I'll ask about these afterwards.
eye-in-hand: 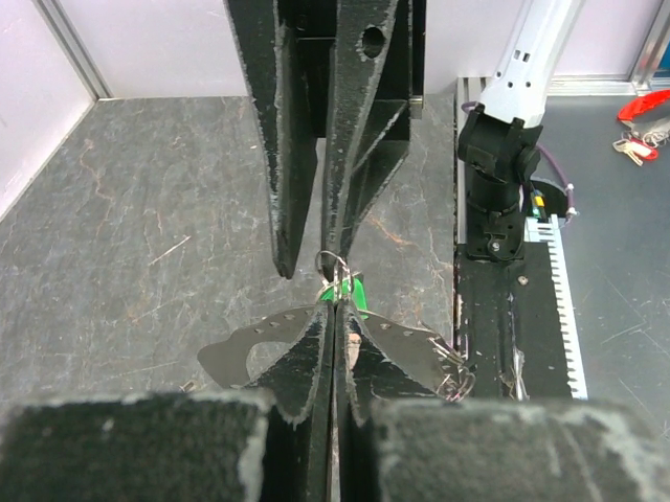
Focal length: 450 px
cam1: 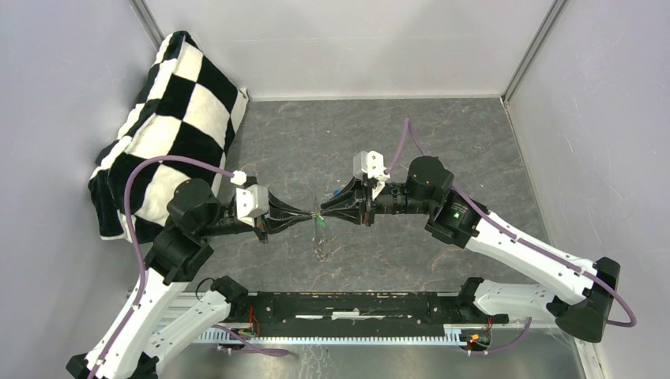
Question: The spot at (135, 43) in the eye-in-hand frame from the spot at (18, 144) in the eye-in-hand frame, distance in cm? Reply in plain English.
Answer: Roughly 27.8 centimeters.

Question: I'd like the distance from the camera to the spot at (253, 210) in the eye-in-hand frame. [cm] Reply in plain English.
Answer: The camera is 66.6 centimeters from the spot at (253, 210) in the eye-in-hand frame.

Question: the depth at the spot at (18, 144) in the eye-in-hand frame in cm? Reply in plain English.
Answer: 77.8 centimeters, roughly.

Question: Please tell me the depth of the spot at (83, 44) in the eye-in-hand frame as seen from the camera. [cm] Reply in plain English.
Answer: Roughly 87.3 centimeters from the viewpoint.

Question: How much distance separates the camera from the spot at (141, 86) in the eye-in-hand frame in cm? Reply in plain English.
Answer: Roughly 93.0 centimeters.

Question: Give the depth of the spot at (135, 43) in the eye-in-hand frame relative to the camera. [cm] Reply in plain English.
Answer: I'd say 85.2 centimeters.

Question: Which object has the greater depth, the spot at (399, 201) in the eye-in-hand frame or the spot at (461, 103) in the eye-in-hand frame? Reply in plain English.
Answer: The farther one is the spot at (461, 103) in the eye-in-hand frame.

